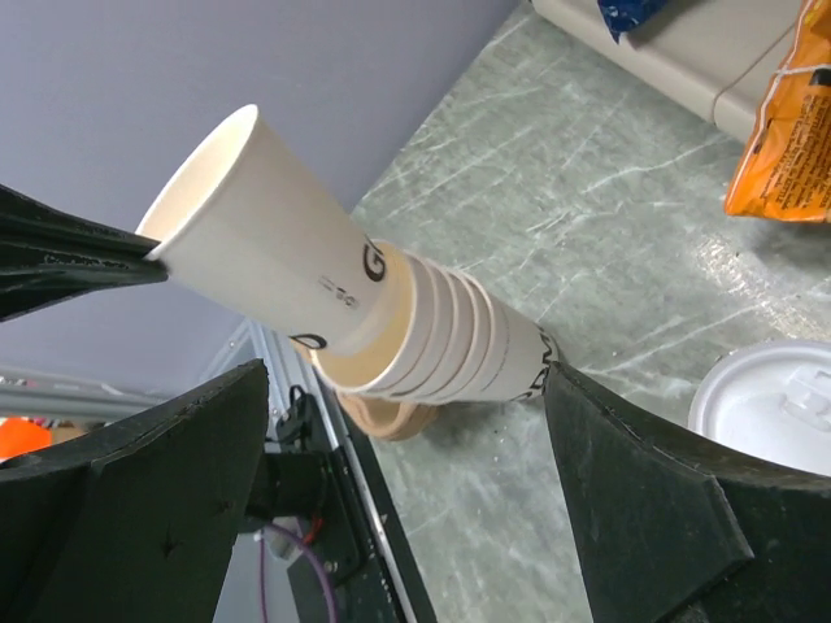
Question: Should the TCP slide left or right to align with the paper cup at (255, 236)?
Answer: Left

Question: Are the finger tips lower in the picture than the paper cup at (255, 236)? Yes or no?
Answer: Yes

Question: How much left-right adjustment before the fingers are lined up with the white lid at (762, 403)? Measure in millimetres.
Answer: 178 mm to the right

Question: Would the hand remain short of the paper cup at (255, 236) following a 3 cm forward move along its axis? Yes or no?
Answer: Yes

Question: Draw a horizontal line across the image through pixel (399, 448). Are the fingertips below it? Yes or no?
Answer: No

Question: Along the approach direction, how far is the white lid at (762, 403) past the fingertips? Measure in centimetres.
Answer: About 4.9 cm

